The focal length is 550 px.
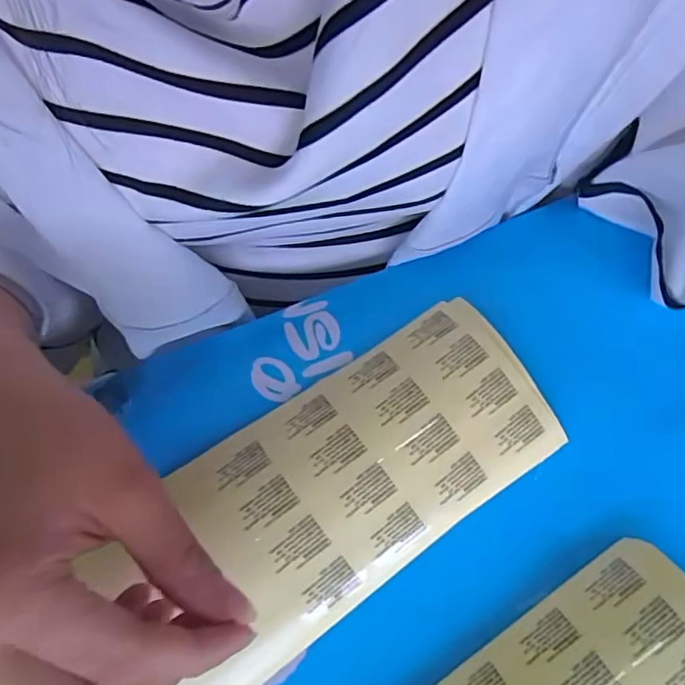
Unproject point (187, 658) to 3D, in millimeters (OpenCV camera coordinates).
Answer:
(-46, 98, 170)

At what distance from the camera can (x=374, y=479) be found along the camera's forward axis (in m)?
0.247

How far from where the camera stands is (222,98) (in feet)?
0.644

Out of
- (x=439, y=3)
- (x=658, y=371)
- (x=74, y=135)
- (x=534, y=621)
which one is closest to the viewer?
(x=439, y=3)

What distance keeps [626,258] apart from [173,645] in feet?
0.988

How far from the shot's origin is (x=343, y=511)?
24.3 centimetres

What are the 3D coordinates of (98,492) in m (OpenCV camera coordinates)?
(-0.073, 0.047, 0.176)

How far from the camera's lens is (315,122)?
0.191m

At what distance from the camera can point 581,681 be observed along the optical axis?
0.203m

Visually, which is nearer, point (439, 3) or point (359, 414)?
point (439, 3)

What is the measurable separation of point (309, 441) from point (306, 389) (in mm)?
31

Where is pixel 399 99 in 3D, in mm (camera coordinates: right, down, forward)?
(21, -82, 192)

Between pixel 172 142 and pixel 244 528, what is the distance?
0.156 m

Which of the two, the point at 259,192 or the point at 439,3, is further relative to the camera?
the point at 259,192

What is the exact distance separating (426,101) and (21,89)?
128 mm

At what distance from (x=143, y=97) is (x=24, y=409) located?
0.354ft

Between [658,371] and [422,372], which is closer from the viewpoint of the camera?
[422,372]

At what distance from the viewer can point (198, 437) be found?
0.274 m

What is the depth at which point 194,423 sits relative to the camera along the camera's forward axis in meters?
0.278

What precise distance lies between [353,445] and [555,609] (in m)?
0.118

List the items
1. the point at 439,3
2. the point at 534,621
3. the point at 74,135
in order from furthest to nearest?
1. the point at 534,621
2. the point at 74,135
3. the point at 439,3

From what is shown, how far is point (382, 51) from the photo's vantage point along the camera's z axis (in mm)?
180

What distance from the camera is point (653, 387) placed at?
29.9 cm
